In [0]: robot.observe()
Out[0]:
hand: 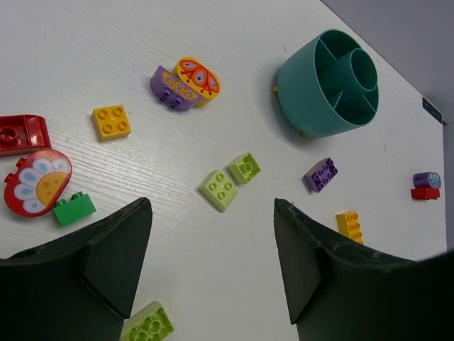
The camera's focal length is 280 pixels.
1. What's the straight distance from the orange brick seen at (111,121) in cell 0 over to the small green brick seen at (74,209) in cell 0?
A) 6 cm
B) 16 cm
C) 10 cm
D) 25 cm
C
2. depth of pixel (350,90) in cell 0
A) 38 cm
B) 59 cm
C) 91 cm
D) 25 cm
A
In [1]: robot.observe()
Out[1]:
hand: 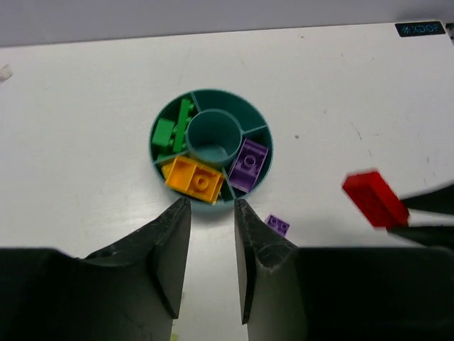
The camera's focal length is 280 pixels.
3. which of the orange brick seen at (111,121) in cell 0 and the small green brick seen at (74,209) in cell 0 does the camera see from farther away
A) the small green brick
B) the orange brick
B
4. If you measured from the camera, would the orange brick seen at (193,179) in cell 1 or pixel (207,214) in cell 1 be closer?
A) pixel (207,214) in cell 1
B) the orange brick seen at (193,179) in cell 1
B
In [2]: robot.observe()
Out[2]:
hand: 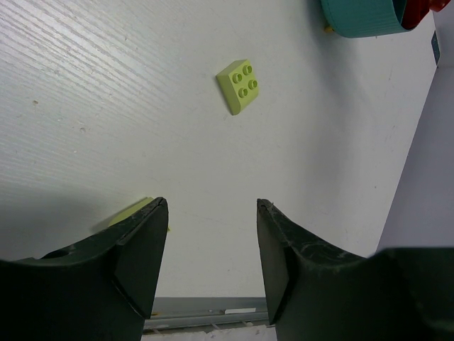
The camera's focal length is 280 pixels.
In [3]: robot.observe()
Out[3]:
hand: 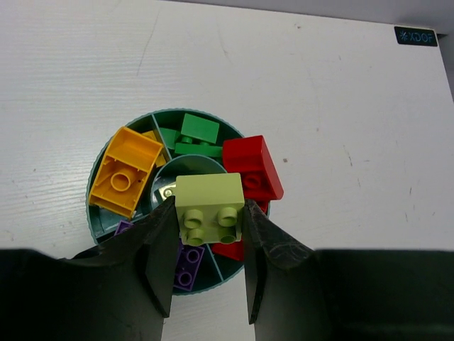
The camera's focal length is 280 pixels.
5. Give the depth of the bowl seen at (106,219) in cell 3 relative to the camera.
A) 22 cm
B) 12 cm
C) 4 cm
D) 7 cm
A
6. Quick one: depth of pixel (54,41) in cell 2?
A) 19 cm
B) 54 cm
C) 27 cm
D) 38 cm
A
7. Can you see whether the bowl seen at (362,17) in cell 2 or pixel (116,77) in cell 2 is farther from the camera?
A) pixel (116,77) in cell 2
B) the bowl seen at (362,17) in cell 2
B
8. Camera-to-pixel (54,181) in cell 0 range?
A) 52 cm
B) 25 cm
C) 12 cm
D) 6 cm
B
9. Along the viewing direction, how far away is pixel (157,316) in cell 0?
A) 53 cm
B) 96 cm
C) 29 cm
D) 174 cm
C
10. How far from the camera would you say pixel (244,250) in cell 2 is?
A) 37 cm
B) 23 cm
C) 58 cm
A
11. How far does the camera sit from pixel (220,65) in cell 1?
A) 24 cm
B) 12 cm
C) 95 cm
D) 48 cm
D
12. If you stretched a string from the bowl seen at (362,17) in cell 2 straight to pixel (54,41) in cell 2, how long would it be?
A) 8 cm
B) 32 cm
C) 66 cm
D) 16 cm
B
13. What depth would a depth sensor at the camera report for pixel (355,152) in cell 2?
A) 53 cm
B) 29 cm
A
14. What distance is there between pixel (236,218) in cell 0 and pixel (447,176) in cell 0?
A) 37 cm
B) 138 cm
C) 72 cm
C
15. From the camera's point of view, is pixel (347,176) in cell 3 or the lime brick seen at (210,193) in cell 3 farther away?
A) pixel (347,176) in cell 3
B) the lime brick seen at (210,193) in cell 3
A
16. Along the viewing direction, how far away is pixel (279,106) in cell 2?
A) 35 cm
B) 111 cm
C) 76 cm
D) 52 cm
A
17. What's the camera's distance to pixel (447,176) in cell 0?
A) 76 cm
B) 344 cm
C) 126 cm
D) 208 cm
A
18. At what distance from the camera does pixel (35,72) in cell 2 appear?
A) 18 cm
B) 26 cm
A
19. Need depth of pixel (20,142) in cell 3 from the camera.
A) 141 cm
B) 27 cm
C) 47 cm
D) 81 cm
B
